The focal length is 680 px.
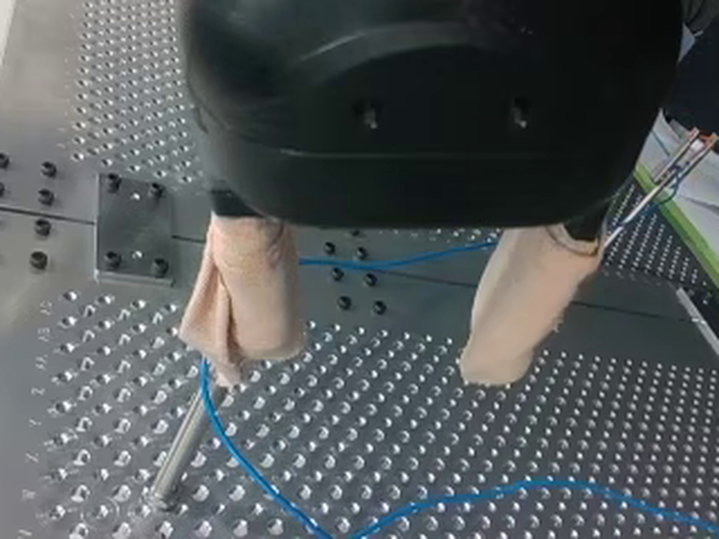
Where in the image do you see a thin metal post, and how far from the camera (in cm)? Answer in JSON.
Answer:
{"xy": [180, 443], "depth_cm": 31.5}

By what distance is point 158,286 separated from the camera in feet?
1.48

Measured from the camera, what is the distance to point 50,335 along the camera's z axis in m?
0.39

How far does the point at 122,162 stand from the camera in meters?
0.52

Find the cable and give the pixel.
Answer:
[246, 461]

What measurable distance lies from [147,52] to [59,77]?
0.350 ft

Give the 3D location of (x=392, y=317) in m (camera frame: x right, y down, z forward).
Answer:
(0.025, 0.038, 0.531)

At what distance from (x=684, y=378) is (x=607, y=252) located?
17.3cm

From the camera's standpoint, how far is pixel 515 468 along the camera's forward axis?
0.47 metres

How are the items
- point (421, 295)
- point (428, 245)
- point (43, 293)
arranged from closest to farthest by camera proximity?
point (43, 293) < point (421, 295) < point (428, 245)

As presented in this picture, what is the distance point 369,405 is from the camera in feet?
1.50

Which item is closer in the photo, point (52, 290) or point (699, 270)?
point (52, 290)

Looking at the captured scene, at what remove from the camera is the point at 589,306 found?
67.0 centimetres

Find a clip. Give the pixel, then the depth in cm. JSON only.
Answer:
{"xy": [677, 169], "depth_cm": 67.3}

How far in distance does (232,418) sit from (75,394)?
8.8 cm

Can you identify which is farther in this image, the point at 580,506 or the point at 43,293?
the point at 580,506

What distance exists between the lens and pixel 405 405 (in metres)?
0.47

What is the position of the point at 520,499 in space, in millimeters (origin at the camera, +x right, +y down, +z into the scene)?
(107, 153, 452)

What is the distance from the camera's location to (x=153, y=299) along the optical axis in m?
0.44

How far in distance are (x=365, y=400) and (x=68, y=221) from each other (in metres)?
0.23
